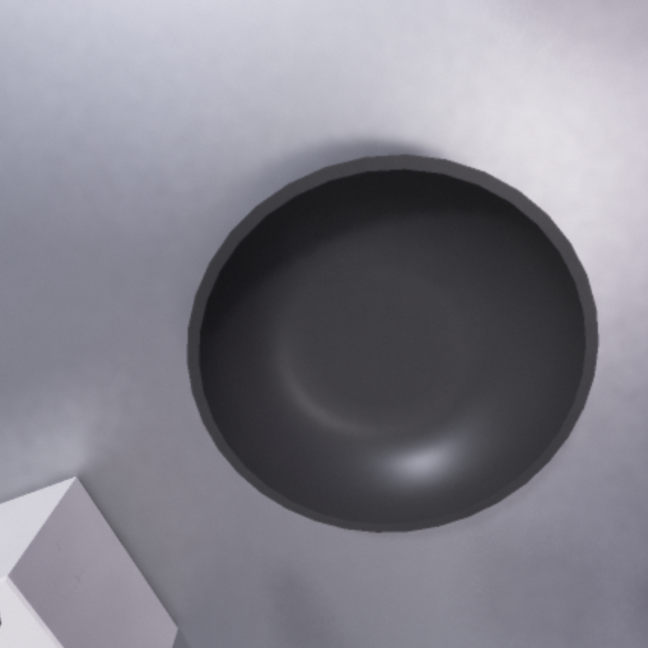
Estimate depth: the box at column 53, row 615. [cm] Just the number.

16.3

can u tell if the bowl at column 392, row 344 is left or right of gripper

right

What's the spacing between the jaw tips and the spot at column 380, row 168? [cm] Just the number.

8.8

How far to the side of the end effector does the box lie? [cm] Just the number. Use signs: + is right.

-8.0

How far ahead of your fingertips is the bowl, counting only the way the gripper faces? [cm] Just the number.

9.3

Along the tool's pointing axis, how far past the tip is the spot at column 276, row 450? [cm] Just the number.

8.6

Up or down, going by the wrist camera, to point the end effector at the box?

down

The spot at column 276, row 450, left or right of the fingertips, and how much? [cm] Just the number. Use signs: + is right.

-2.1

